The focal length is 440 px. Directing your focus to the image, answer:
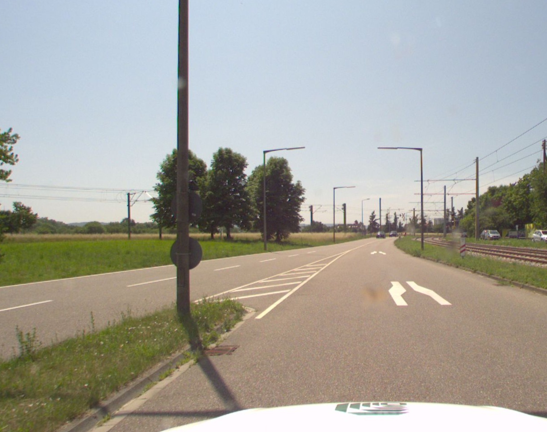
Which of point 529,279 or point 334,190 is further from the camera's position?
point 334,190

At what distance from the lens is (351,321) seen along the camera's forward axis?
780 centimetres

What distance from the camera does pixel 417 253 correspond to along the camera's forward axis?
31598 millimetres

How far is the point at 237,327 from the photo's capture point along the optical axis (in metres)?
7.85

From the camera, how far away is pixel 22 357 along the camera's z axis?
575 centimetres

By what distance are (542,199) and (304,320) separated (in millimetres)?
46251

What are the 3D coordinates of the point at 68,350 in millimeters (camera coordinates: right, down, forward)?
(-2391, 1637, 5945)

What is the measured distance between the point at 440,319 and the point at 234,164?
45198 millimetres

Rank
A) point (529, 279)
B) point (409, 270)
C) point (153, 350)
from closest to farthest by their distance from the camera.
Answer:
point (153, 350) → point (529, 279) → point (409, 270)

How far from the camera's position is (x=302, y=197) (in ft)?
181

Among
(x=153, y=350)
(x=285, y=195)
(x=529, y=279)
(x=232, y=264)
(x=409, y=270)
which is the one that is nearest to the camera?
(x=153, y=350)

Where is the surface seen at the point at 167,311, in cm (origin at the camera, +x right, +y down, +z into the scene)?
(-179, 172, 844)

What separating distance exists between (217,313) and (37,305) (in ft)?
16.9

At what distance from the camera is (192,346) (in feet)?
20.7

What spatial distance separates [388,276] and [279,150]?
24.8 m

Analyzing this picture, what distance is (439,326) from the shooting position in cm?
694

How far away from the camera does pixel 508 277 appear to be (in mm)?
12869

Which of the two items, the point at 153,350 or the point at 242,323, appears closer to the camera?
the point at 153,350

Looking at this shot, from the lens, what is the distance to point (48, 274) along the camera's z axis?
727 inches

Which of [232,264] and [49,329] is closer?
[49,329]

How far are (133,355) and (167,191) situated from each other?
167ft

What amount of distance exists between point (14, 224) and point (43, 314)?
66.1m

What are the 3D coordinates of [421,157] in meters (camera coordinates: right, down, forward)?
(12.61, -4.93, 35.30)
